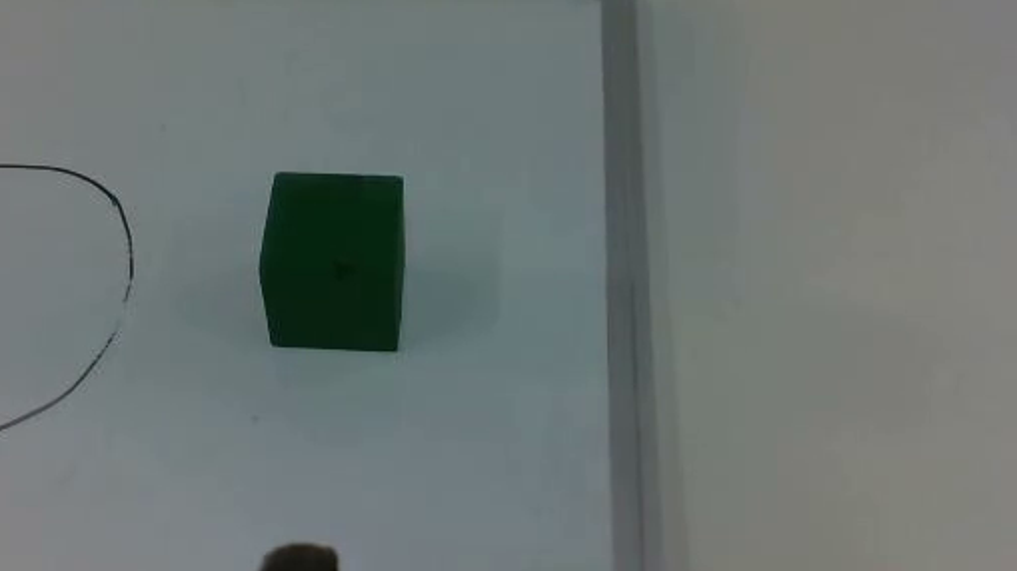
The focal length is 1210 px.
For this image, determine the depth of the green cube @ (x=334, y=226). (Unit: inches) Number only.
17.1
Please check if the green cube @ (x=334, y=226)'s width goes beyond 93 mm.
nope
